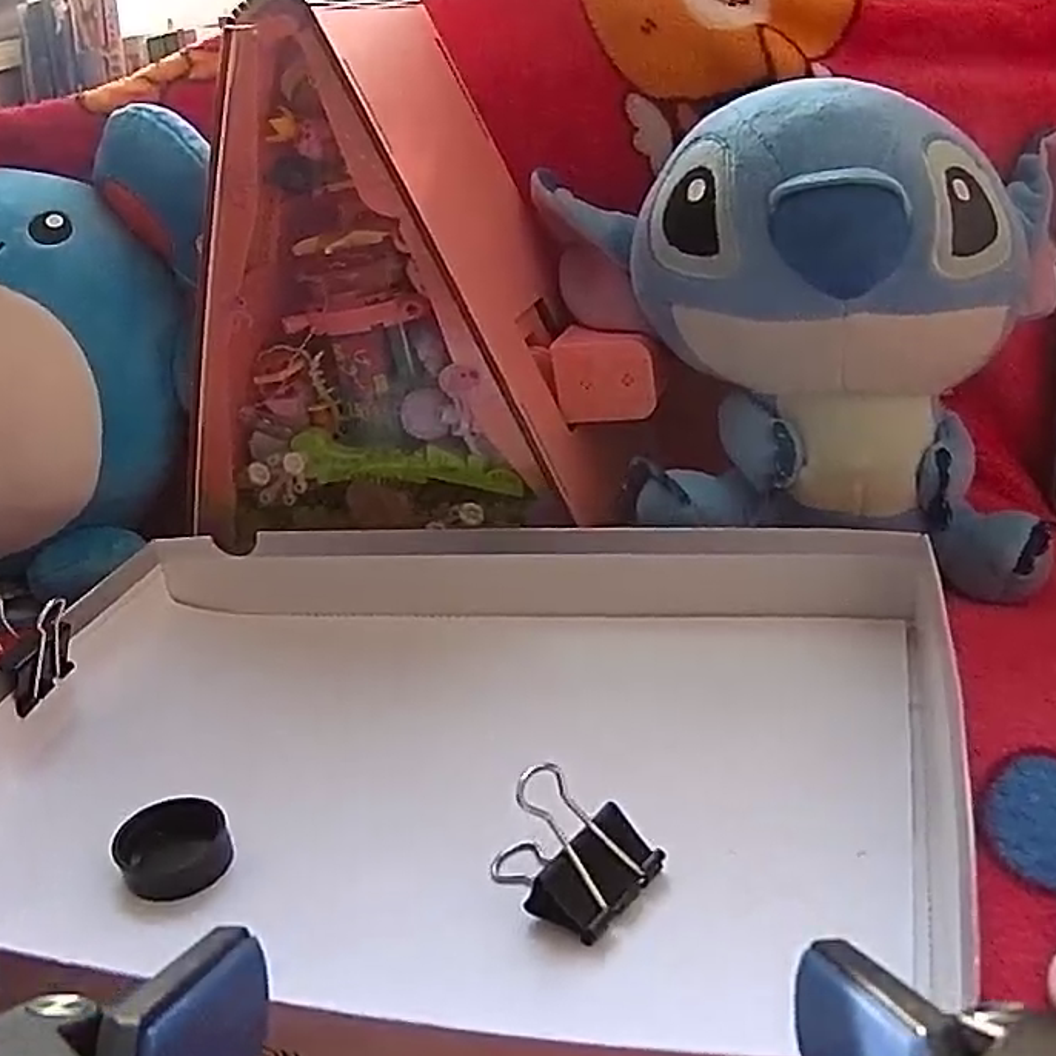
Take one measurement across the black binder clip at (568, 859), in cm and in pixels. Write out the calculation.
True size ≈ 3.5 cm
Endpoints: (532, 917), (603, 805)
Size in the image = √((603 − 532)² + (917 − 805)²) = 133 px
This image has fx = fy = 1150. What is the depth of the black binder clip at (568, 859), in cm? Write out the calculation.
Distance from the camera = focal length × true size ÷ size in the image = 1150 × 3.5 ÷ 133 = 30.3 cm
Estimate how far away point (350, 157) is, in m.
0.388
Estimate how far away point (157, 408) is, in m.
0.470
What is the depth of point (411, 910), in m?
0.295
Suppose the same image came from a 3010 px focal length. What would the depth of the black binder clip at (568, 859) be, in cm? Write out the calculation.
Distance from the camera = focal length × true size ÷ size in the image = 3010 × 3.5 ÷ 133 = 79.2 cm
